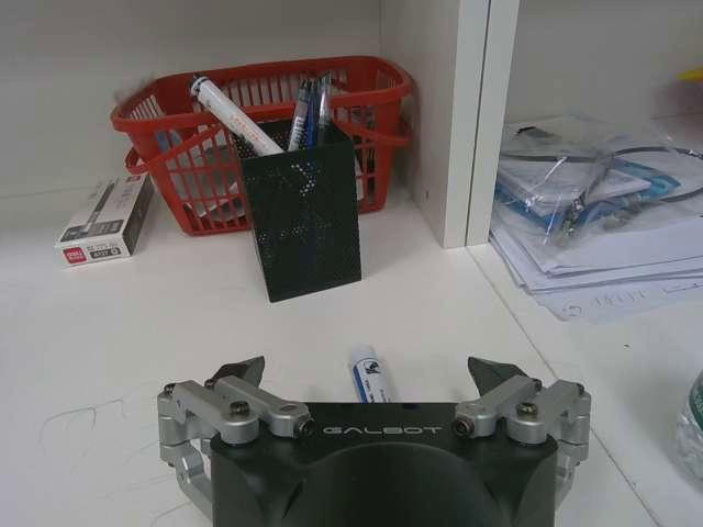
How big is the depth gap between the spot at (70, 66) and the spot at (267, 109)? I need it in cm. 12.9 cm
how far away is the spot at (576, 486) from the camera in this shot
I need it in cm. 19.1 cm
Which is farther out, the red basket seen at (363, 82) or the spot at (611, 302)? The red basket seen at (363, 82)
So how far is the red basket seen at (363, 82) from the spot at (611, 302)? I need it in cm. 33.5 cm
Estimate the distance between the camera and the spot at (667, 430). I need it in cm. 20.9 cm
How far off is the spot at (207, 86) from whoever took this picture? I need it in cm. 29.1 cm
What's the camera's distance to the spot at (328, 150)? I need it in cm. 26.5 cm
